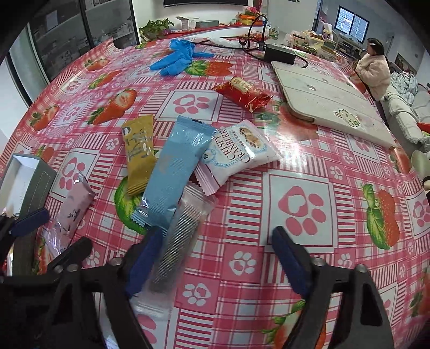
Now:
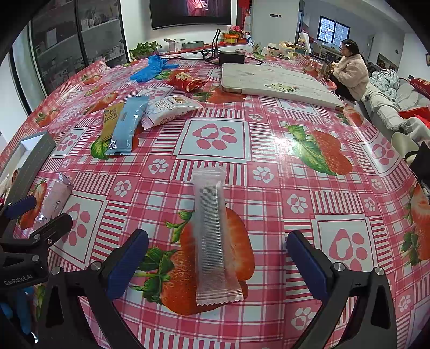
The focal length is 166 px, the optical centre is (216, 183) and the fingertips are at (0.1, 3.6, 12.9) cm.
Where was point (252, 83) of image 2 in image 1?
[322, 109]
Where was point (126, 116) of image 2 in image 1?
[171, 164]
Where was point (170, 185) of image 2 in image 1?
[262, 290]
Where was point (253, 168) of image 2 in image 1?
[339, 257]
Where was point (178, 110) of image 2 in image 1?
[255, 163]
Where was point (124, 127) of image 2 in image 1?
[169, 185]
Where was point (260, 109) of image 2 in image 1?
[337, 155]
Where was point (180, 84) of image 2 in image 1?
[236, 95]
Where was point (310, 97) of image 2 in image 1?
[373, 136]
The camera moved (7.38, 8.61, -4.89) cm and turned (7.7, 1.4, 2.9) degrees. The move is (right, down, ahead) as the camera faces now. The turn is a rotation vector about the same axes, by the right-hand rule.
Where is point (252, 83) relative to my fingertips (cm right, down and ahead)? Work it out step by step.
In image 1: (322, 109)
Lens distortion: too large to triangulate
Estimated depth ≈ 24.2 cm
Right of the camera ≈ 6.2 cm
Down from the camera ≈ -17.1 cm
From the fingertips = (right, down, depth) - fingertips = (6.2, -17.1, 24.2) - (0.1, 3.6, 12.9) = (6.1, -20.7, 11.3) cm
Between the fingers? no
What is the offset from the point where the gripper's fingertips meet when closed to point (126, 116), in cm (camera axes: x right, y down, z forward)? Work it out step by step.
In image 1: (171, 164)
Lens distortion: too large to triangulate
Estimated depth ≈ 16.9 cm
Right of the camera ≈ -11.0 cm
Down from the camera ≈ -8.2 cm
From the fingertips = (right, down, depth) - fingertips = (-11.0, -8.2, 16.9) - (0.1, 3.6, 12.9) = (-11.1, -11.8, 4.0) cm
Between the fingers? no
